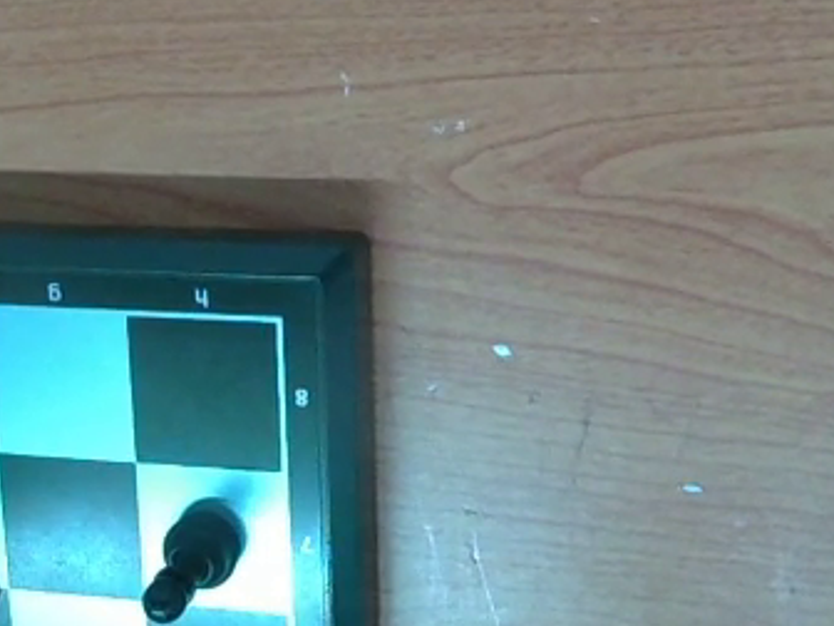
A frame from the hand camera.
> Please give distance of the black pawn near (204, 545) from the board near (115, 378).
approximately 0.038 meters
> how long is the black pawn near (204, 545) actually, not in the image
approximately 0.025 meters
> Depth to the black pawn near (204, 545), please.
approximately 0.195 meters
